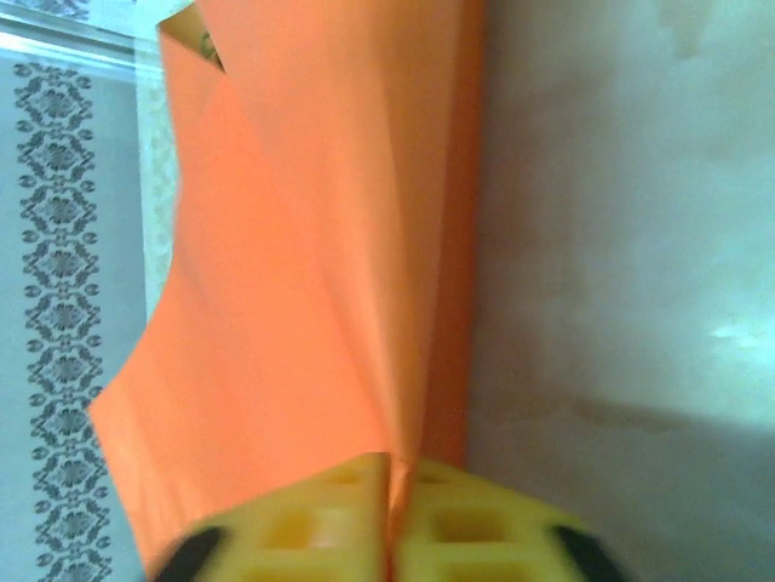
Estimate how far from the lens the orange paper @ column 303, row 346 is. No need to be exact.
about 0.17 m
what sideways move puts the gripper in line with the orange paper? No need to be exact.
0.03 m to the left
